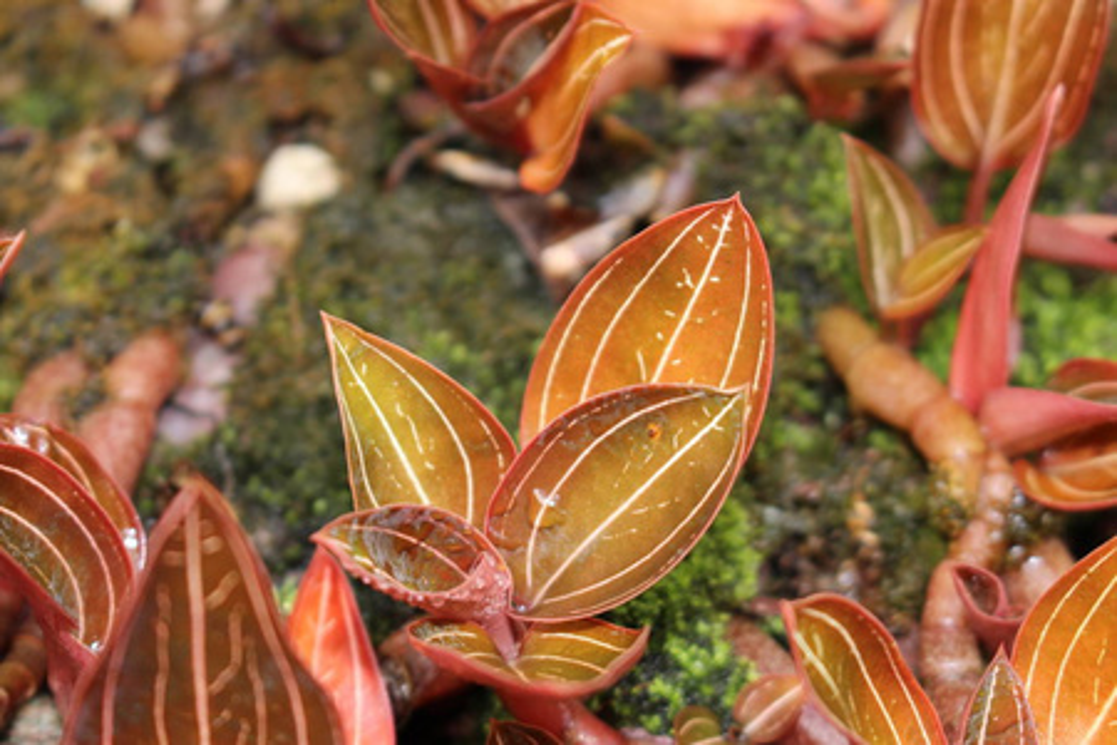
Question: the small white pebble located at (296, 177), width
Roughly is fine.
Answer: 18 mm

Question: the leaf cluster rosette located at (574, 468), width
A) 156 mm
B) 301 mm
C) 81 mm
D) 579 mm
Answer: C

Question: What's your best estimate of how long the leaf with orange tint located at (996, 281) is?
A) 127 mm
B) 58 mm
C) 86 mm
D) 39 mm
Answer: B

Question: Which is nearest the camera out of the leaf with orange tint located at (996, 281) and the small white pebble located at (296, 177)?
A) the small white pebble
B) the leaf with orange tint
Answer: B

